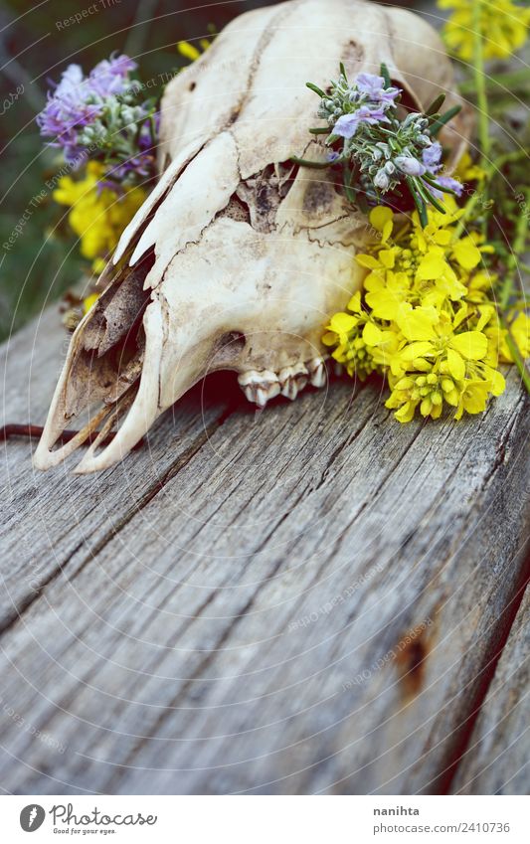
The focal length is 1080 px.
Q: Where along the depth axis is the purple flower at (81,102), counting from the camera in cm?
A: Approximately 43.2 centimetres.
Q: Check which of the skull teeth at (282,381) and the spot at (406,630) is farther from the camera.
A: The skull teeth at (282,381).
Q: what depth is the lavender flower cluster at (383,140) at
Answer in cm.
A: Approximately 38.3 centimetres.
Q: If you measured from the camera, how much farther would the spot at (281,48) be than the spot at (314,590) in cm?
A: Approximately 8.1 centimetres.
